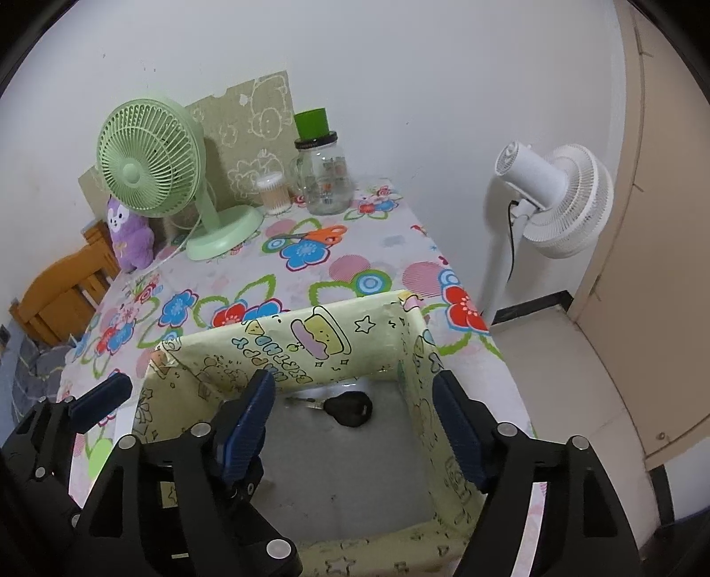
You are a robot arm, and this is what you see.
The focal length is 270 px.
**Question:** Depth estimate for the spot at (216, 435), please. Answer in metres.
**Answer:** Looks like 0.071 m.

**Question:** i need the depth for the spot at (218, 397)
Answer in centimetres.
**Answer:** That's 22.0 cm.

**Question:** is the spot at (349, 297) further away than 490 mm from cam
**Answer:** nope

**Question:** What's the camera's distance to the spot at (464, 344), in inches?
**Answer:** It's roughly 9.7 in from the lens.

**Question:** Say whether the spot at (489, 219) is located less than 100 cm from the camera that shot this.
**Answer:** yep

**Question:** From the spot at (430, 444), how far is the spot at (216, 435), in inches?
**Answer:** Close to 4.4 in.

